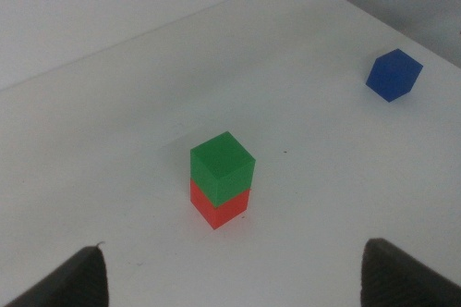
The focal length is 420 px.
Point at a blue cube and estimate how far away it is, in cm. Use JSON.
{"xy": [394, 74], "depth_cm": 61.0}
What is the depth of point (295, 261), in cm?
48.5
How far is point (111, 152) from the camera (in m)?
0.586
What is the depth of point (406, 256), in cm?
10.2
